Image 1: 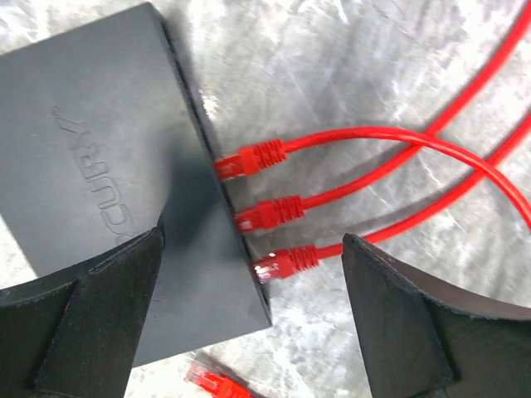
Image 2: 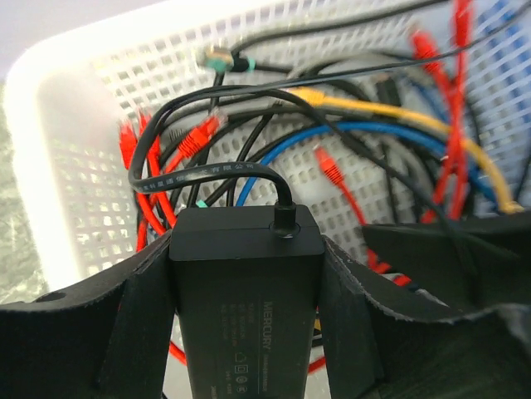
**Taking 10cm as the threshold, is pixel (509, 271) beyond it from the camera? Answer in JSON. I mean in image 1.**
{"estimate": true}

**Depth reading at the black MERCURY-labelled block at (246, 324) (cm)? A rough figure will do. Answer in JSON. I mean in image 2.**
{"estimate_cm": 13}

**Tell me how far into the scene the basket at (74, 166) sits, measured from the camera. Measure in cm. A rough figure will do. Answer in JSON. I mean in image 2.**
{"estimate_cm": 20}

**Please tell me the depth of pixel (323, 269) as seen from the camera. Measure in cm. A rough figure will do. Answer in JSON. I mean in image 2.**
{"estimate_cm": 13}

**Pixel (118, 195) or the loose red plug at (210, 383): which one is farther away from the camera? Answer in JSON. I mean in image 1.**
{"estimate": "loose red plug at (210, 383)"}

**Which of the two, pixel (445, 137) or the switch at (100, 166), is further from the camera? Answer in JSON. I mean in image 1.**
{"estimate": "pixel (445, 137)"}

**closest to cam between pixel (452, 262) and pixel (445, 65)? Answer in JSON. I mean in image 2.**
{"estimate": "pixel (452, 262)"}

